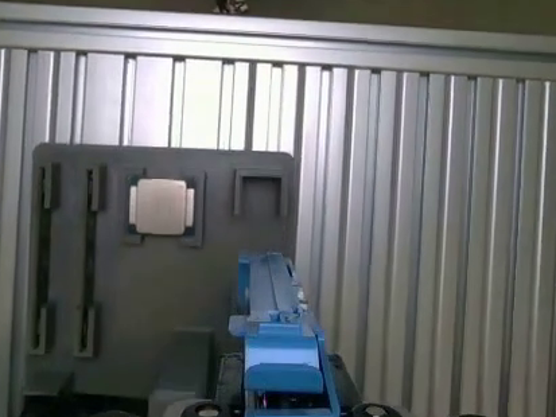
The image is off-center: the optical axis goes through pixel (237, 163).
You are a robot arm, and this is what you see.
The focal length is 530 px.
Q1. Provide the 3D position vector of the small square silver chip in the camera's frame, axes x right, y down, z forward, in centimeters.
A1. [-5.7, 3.3, 40.2]

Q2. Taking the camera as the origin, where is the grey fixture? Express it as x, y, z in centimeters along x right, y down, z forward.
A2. [-6.2, 9.0, 41.3]

